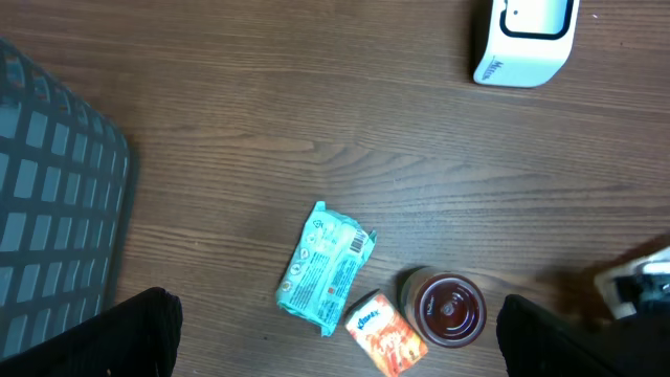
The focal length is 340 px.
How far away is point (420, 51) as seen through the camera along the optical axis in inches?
16.72

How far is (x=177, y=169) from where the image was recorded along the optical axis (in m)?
0.402

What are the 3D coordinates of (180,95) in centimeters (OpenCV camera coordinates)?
(-19.2, -11.5, 41.7)

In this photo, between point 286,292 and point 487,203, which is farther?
point 487,203

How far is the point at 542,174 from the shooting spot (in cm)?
39.9

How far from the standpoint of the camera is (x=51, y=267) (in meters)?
0.268

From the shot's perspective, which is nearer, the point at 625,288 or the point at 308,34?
the point at 625,288

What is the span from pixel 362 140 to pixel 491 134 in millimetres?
155

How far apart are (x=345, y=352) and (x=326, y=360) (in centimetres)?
2.3

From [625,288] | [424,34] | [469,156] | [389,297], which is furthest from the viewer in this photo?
[424,34]

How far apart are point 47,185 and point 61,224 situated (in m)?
0.037

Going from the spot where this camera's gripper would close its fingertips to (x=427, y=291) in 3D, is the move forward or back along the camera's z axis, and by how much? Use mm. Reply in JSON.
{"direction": "forward", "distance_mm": 202}

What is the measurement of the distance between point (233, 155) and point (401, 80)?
0.733ft

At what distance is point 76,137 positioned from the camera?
0.910 feet

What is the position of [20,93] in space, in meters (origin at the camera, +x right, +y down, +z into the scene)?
(-0.206, -0.062, 0.220)

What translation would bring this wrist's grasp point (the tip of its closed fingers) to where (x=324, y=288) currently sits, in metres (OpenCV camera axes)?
(-0.012, 0.069, 0.258)

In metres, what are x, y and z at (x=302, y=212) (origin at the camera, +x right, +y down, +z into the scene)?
(-0.039, 0.026, 0.393)

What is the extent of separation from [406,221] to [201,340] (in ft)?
0.865

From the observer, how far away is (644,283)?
0.267 m

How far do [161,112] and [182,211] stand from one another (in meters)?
0.126

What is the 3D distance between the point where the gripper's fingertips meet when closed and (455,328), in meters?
0.240

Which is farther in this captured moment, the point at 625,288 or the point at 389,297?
the point at 389,297

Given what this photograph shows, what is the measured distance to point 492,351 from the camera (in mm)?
368

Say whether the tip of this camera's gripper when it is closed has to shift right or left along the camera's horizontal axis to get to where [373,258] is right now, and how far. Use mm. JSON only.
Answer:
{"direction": "right", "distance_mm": 43}

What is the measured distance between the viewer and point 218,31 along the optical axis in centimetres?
43.1

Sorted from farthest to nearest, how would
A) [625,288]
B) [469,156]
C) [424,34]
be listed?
[424,34] > [469,156] > [625,288]

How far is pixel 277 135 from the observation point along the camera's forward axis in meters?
0.408
